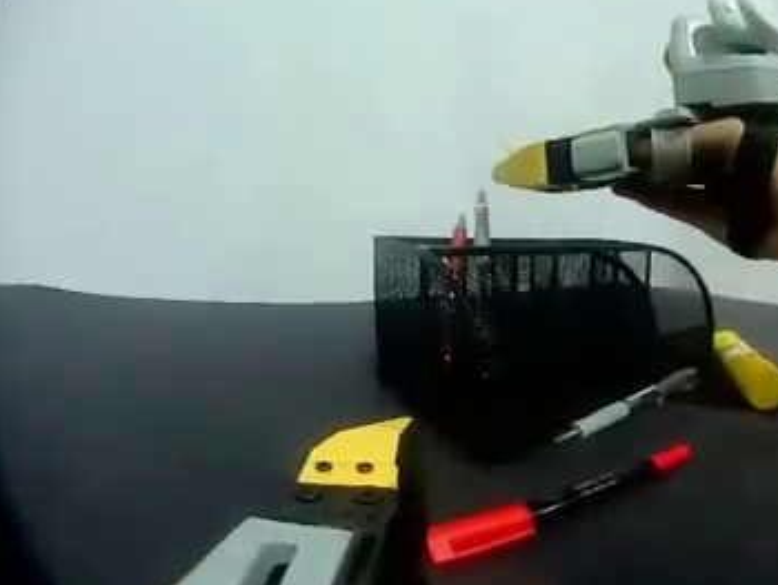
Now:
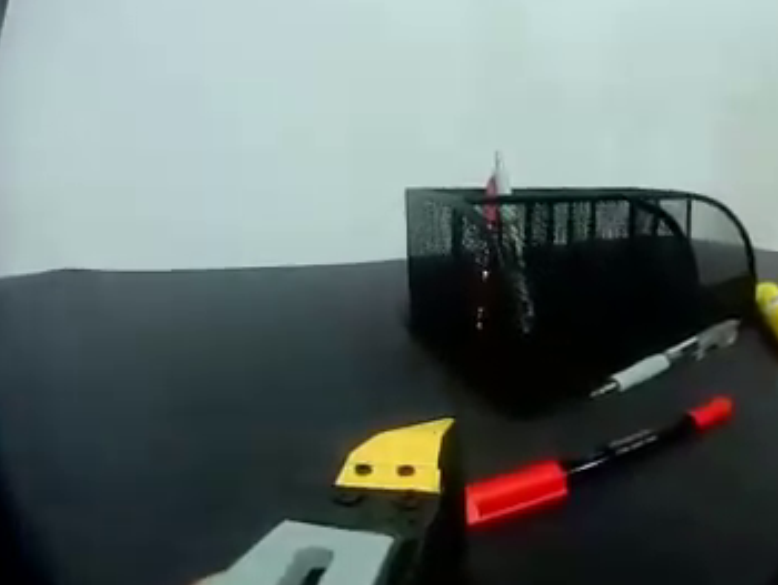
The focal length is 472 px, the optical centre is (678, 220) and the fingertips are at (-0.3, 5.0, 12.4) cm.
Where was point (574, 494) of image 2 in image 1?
[541, 535]
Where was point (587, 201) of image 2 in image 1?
[549, 253]
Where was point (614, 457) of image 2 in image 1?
[579, 498]
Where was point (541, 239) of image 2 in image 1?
[505, 286]
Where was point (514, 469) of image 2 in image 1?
[481, 510]
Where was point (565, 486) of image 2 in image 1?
[533, 526]
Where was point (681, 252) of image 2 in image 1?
[640, 301]
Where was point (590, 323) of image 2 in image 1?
[552, 368]
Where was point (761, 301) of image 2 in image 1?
[718, 349]
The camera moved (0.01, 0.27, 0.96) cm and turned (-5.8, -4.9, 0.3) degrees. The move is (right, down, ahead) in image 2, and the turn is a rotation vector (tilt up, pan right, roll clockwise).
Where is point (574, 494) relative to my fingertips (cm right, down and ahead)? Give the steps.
Match in image 1: (541, 535)
Lens distortion: too large to triangulate
Depth by eye ≈ 14.7 cm
Right of the camera ≈ -3.8 cm
Down from the camera ≈ 9.9 cm
Offset = (right, down, depth) − fingertips = (-3.8, 9.9, 14.7) − (-0.3, 5.0, 12.4) = (-3.5, 4.9, 2.3) cm
Would closing now pinch that exact spot? no
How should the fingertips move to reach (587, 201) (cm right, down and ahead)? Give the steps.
Match in image 1: (549, 253)
Lens distortion: small
Without the rotation = (549, 253) rotated by (5.8, 4.9, -0.3) degrees = (592, 206)
Disparity in x = 592 − 587 = 5 px, too small to triangulate
Depth by eye ≈ 32.0 cm
Right of the camera = (x − centre x) × depth / focal length = (587 − 678) × 32.0 / 472 = -6.2 cm
Down from the camera = (y − centre y) × depth / focal length = (201 − 220) × 32.0 / 472 = -1.3 cm
Offset = (right, down, depth) − fingertips = (-6.2, -1.3, 32.0) − (-0.3, 5.0, 12.4) = (-5.9, -6.3, 19.6) cm
Would closing now pinch that exact spot? no
